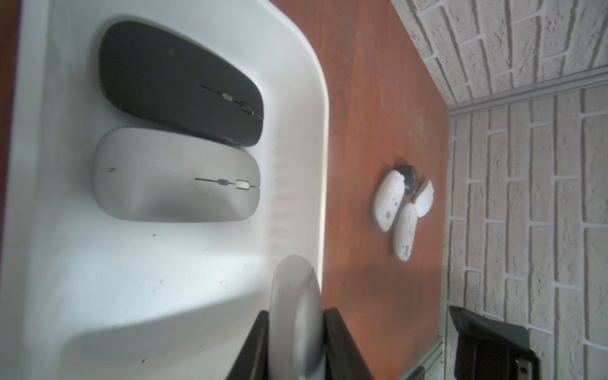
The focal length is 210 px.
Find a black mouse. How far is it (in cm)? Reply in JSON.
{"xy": [165, 79], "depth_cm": 13.5}
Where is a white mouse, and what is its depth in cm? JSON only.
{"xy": [163, 176], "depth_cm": 13.3}
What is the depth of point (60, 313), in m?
0.116
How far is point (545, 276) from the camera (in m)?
0.563
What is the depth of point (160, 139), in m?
0.134
